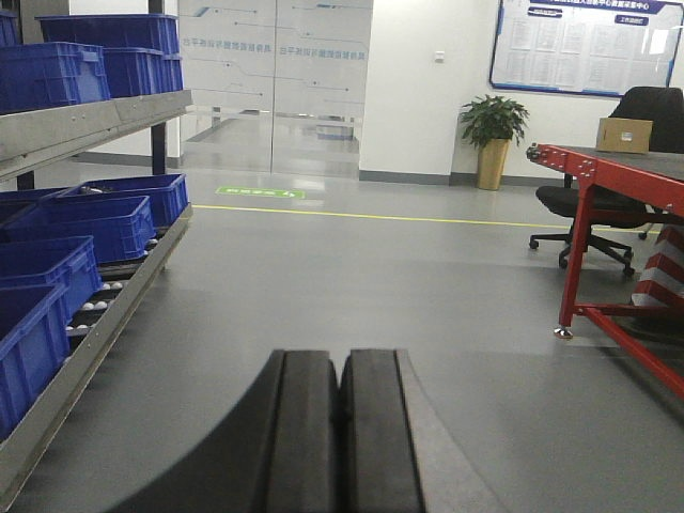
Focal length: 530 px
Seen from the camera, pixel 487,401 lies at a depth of 5.7 feet.
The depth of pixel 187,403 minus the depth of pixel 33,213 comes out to -1.3 feet.
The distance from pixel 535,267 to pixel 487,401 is 5.1 feet.
